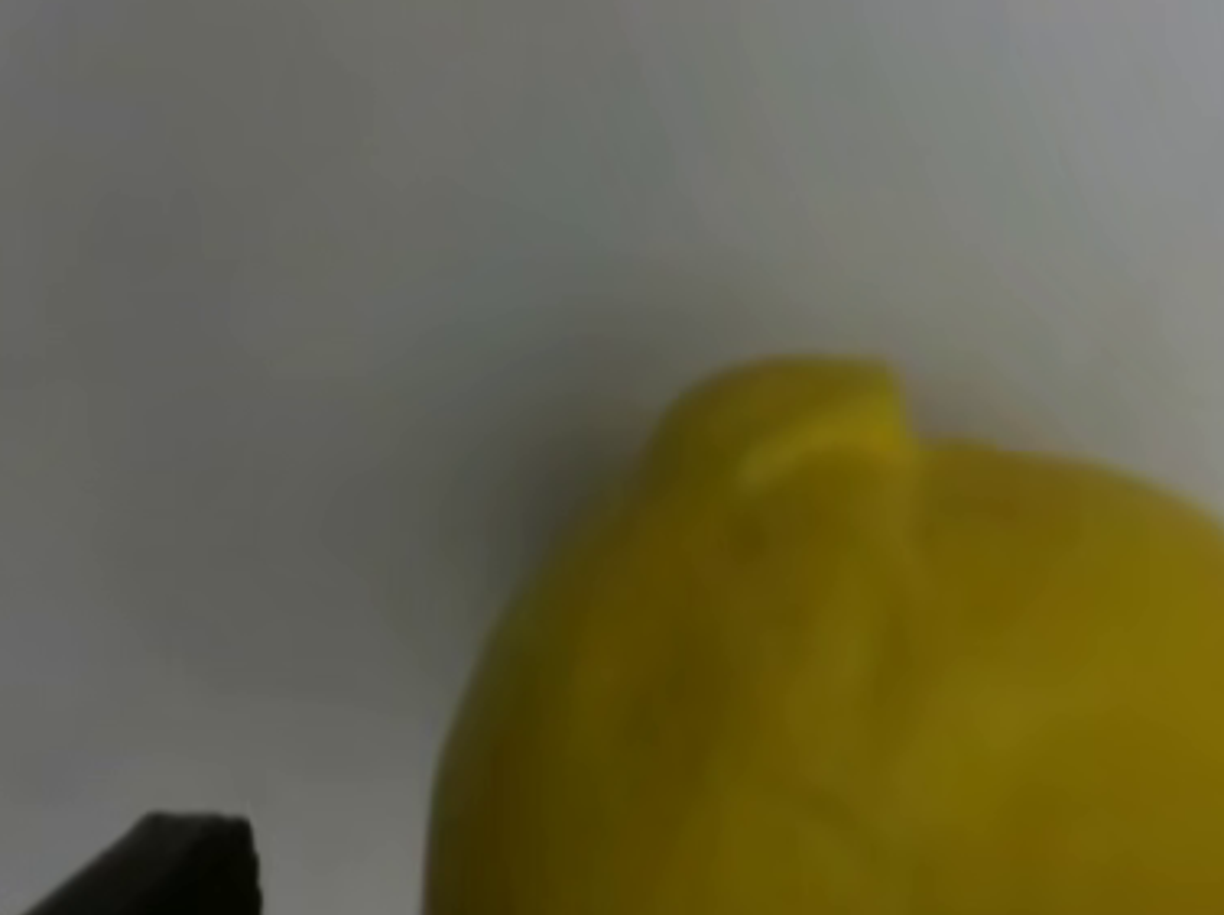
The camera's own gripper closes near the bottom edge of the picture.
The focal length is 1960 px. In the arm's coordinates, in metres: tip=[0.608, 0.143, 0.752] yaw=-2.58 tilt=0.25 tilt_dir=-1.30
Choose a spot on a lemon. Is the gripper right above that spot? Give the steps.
Lemon: pixel (933, 812)
Going straight down, the gripper lands at: (841, 877)
Gap right in the image ≈ 0.002 m
Gap up in the image ≈ 0.016 m
Image right, in the arm's axes = (cos(yaw), sin(yaw)) = (cos(-2.58), sin(-2.58)) = (-0.846, -0.533)
Image up, in the arm's axes = (-sin(yaw), cos(yaw)) = (0.533, -0.846)
Move = gap right * image right + gap up * image up = 0.002 * (-0.846, -0.533) + 0.016 * (0.533, -0.846) = (0.007, -0.015) m
New position = tip + move = (0.608, 0.143) + (0.007, -0.015) = (0.615, 0.128) m
Length of the move = sqrt(0.007^2 + (-0.015)^2) = 0.017 m
Lined up (within 0.02 m)? 0.017 < 0.02, so yes
